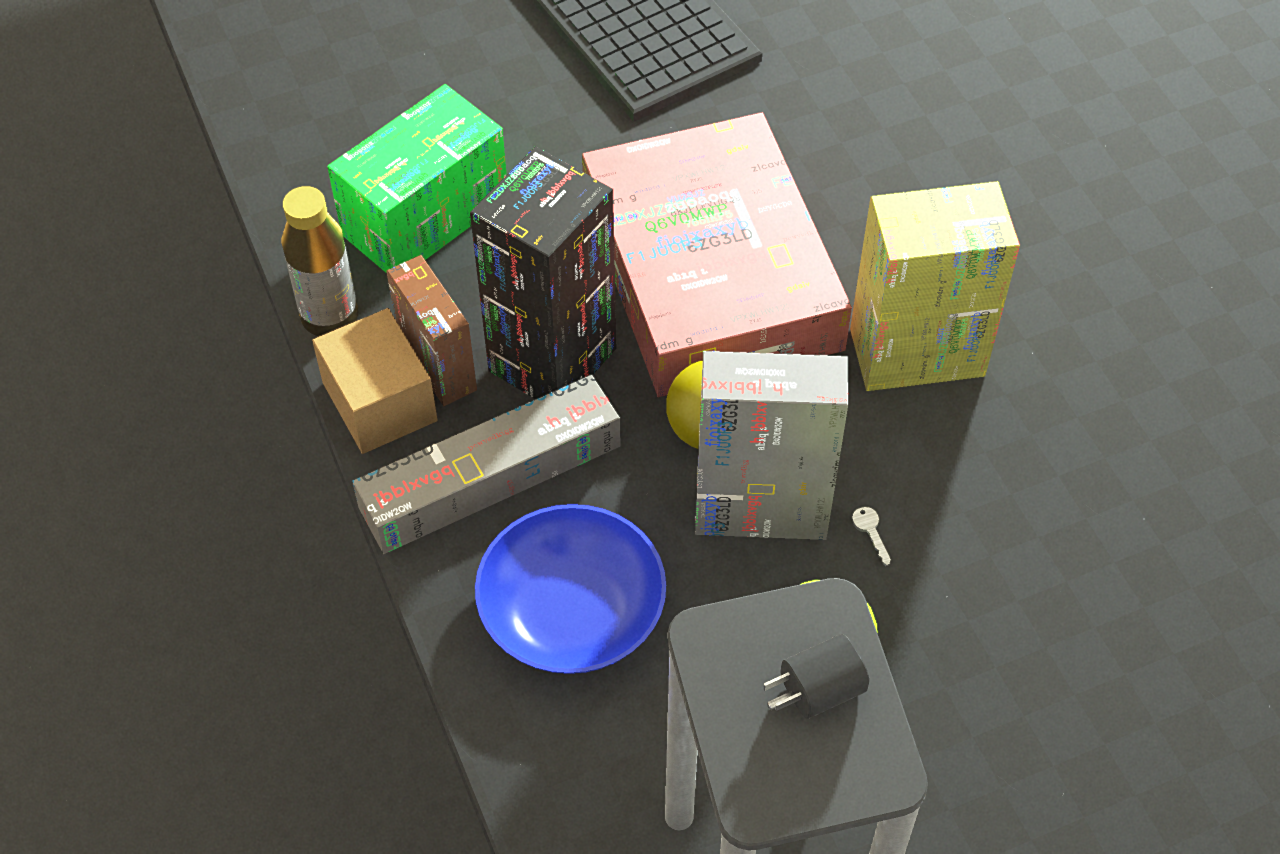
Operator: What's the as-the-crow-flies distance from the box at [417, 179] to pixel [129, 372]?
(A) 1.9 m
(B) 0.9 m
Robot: (B) 0.9 m
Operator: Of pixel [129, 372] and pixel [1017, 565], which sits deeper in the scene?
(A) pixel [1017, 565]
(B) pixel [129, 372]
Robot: (B) pixel [129, 372]
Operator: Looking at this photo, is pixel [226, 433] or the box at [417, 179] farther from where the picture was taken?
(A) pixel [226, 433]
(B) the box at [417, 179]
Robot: (A) pixel [226, 433]
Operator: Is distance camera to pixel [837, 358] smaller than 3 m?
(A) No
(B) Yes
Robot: (B) Yes
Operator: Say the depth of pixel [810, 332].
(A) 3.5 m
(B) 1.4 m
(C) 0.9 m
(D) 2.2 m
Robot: (B) 1.4 m
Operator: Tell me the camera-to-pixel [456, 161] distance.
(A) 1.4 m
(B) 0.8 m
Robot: (A) 1.4 m
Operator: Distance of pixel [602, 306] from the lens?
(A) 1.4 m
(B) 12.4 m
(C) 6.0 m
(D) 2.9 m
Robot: (A) 1.4 m
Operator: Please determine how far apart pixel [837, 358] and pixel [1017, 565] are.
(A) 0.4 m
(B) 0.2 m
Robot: (B) 0.2 m
